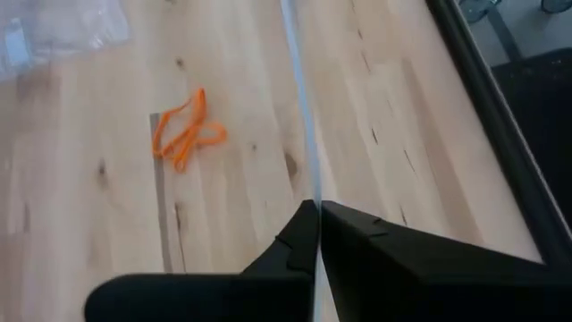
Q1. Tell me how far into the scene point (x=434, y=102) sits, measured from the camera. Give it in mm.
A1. Its depth is about 331 millimetres.

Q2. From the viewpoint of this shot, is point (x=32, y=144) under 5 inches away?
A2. No

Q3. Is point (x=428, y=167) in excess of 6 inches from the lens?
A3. Yes

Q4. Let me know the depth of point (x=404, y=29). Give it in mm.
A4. I'd say 361 millimetres.

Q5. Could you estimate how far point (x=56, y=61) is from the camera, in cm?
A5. Around 32.0 centimetres.

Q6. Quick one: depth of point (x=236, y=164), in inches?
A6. 11.7 inches, roughly.

